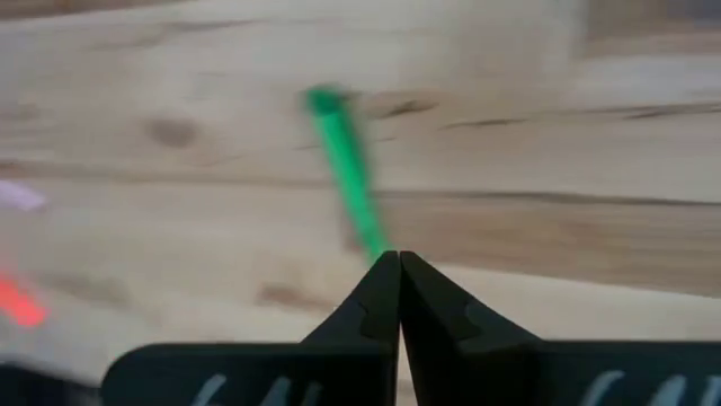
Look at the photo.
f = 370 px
Along the viewing direction, how far away is point <329, 183> (cm)?
Approx. 19.3 cm.
Need the closer of point <149, 319> and point <208, 221> to the camera.
Point <208, 221>.
need distance point <185, 258> to the table at pixel <248, 214>
Give it in cm.
Approx. 6.9 cm.
Work out how far the table at pixel <248, 214> is from the camera's viewpoint. Give it in cm.
Approx. 21.6 cm.
closer to camera: point <199, 315> or point <490, 219>?
Point <490, 219>.
How far are point <199, 315> and point <208, 221> from each other (cm)?
Approx. 8.4 cm.
From where this photo was taken, how far away is point <12, 175> (cm)?
Approx. 26.6 cm.
